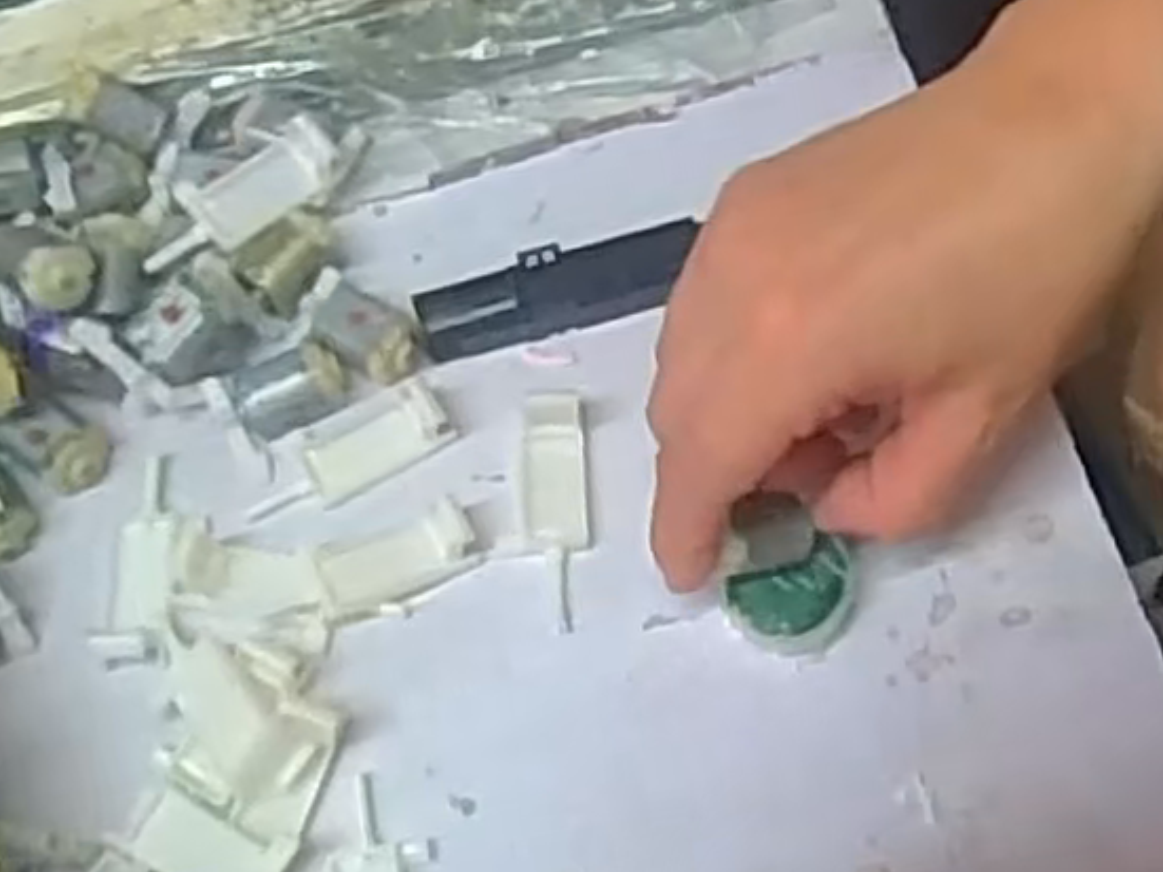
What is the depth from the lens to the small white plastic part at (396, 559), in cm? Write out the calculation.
Opposite edges: (320, 592), (475, 529)
True size parallel to the image plane ~ 4.3 cm
Size in the image = sqrt((475 - 320)**2 + (592 - 529)**2) = 167 px
Focal length ~ 1500 px
Depth = focal length * true size / size in the image = 1500 * 4.3 / 167 = 38.6 cm
